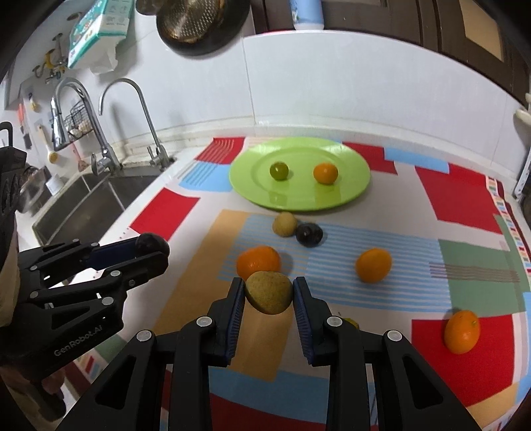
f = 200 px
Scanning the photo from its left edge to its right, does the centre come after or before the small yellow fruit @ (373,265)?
Before.
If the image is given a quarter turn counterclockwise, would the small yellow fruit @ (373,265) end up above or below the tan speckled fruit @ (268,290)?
Above.
